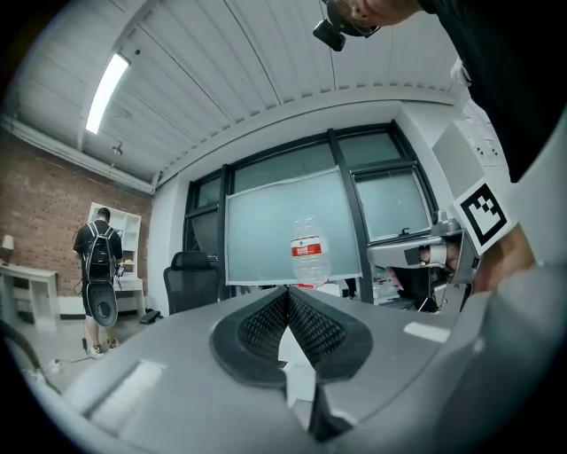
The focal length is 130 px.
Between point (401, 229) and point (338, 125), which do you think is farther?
point (338, 125)

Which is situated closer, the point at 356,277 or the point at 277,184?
the point at 356,277

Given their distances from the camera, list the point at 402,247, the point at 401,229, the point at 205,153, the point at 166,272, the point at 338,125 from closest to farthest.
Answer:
the point at 402,247, the point at 166,272, the point at 401,229, the point at 338,125, the point at 205,153

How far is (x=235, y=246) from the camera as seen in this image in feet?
5.475

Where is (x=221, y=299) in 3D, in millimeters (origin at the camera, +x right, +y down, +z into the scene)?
(-794, 945, 1462)

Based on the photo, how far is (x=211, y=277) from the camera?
1091mm

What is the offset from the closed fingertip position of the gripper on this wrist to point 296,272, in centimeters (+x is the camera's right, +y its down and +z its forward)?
(5.9, 23.8, 66.4)

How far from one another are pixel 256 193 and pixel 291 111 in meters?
1.131

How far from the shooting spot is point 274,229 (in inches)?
60.63

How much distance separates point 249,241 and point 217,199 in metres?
0.986

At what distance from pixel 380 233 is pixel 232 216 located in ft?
5.873

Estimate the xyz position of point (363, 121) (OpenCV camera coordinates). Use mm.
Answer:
(1004, -1311, 1318)

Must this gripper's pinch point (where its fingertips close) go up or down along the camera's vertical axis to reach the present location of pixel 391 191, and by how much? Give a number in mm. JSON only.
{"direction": "up", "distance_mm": 410}

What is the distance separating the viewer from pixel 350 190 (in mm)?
1269

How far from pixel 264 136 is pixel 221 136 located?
0.669 metres

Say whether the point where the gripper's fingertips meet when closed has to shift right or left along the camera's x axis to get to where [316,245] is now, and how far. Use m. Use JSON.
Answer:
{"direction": "right", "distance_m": 0.168}

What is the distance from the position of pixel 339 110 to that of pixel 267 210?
148.1cm

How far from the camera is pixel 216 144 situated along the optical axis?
5.381ft

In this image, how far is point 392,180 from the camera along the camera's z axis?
3.961ft

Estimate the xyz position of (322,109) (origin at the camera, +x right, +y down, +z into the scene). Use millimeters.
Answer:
(447, -1362, 1267)

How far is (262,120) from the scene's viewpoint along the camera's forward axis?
4.693 feet

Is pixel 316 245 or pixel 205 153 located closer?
pixel 316 245

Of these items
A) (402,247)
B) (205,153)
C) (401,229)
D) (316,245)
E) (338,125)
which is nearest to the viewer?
(402,247)

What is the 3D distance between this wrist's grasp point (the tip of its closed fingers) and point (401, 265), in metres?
0.141

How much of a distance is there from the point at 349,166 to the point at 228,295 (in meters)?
2.147

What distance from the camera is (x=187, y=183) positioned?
2.117 meters

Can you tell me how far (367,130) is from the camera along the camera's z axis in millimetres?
1409
